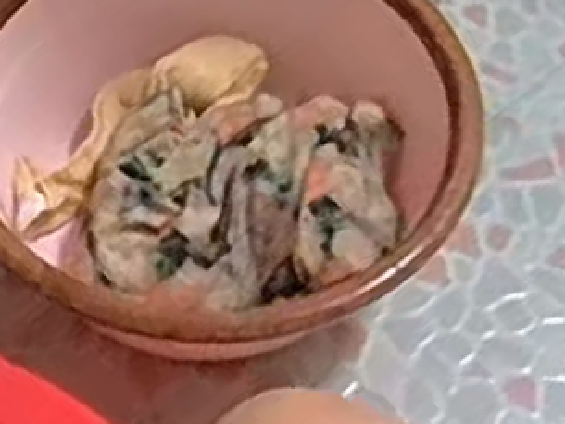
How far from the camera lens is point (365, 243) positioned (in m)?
0.913

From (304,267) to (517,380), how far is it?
20.4cm

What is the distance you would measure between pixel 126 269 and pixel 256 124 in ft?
0.575

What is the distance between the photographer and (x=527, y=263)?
3.352 feet

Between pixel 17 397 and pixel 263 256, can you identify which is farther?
pixel 263 256

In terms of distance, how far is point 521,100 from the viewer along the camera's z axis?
1.112 m

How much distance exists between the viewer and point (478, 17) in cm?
119.1

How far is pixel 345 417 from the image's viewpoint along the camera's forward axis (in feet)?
1.513

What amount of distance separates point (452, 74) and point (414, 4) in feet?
0.232

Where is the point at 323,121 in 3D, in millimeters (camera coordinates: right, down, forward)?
(34, -76, 987)

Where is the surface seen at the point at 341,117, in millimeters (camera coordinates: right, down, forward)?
(49, -79, 978)

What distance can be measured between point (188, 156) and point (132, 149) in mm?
47

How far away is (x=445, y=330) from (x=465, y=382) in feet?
0.156

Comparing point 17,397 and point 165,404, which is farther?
point 165,404

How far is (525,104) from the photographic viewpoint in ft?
3.642

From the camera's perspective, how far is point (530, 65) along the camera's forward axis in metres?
1.153

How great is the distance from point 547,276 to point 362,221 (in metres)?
0.196

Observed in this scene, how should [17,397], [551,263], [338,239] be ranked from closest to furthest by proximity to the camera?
1. [17,397]
2. [338,239]
3. [551,263]

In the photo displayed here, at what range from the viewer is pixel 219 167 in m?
0.963

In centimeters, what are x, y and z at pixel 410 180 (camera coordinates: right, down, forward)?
(11.1, -2.8, 103.9)

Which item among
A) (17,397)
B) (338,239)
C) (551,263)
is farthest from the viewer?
(551,263)

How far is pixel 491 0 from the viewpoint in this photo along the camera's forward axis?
1.213m
